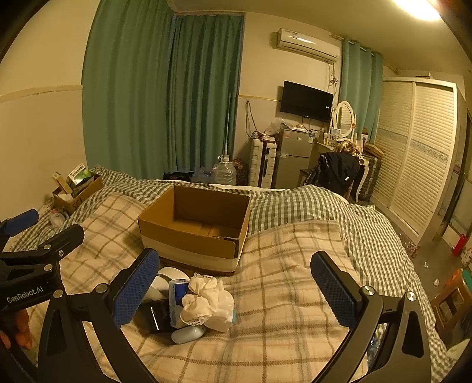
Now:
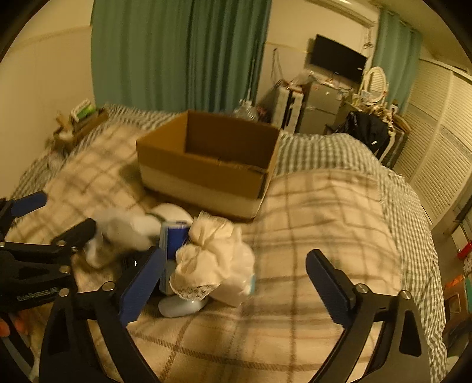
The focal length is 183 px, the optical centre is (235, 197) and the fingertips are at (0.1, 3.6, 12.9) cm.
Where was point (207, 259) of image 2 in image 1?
[202, 301]
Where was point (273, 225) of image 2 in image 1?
[249, 275]
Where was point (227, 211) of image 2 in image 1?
[213, 269]
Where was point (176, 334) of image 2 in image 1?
[186, 351]
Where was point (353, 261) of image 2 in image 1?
[309, 293]
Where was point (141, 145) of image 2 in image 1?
[141, 220]
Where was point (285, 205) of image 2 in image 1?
[258, 259]
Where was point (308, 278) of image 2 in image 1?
[273, 309]
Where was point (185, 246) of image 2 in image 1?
[187, 295]
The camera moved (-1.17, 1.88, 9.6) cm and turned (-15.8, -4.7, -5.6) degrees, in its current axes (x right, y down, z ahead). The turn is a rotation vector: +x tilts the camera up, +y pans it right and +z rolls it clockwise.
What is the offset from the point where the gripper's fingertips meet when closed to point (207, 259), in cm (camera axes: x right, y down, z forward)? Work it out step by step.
Match in image 1: (202, 301)
Lens distortion: too large to triangulate
Estimated depth ~ 14.2 cm
Right of the camera ~ -2.3 cm
Down from the camera ~ 5.0 cm
From the fingertips = (right, down, depth) - fingertips = (-2.3, 5.0, 14.2) - (0.1, 3.6, 12.9) = (-2.4, 1.4, 1.3) cm
Would closing now pinch that exact spot? maybe
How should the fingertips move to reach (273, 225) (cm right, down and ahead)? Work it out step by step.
Match in image 1: (249, 275)
Lens distortion: too large to triangulate
Estimated depth ~ 26.8 cm
Right of the camera = (x - centre x) * depth / focal length = (273 - 235) * 26.8 / 183 = 5.6 cm
Down from the camera = (y - centre y) * depth / focal length = (225 - 197) * 26.8 / 183 = 4.1 cm
From the fingertips = (right, down, depth) - fingertips = (5.6, 4.1, 26.8) - (0.1, 3.6, 12.9) = (5.5, 0.5, 13.9) cm
Would closing now pinch that exact spot? no
